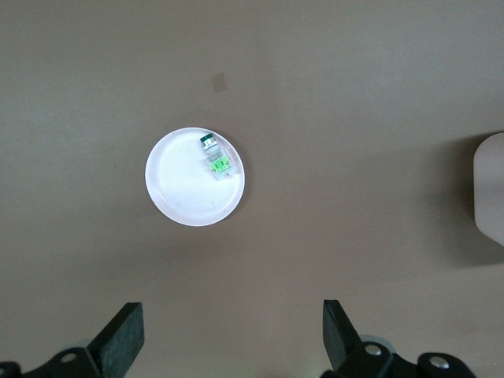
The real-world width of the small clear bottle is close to 3.8 centimeters.
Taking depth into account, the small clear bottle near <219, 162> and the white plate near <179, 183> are 9.5 centimeters apart.
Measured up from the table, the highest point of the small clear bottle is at 3.1 centimeters.
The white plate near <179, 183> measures 18.4 centimeters across.
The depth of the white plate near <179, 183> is 58.2 centimeters.
